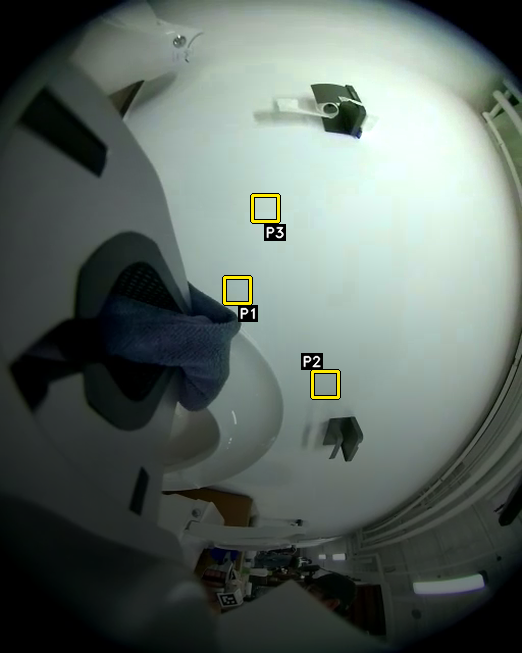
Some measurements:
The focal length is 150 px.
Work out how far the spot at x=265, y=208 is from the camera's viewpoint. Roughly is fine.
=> 33 cm
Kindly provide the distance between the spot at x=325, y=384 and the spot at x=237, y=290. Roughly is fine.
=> 39 cm
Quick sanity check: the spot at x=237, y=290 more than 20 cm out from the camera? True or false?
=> true
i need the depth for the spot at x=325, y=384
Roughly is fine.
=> 45 cm
